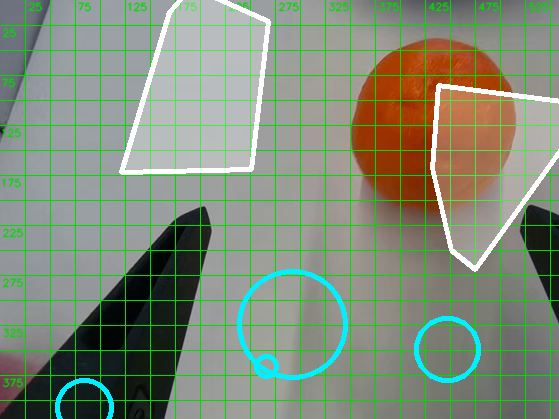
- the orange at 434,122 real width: 6.7 cm
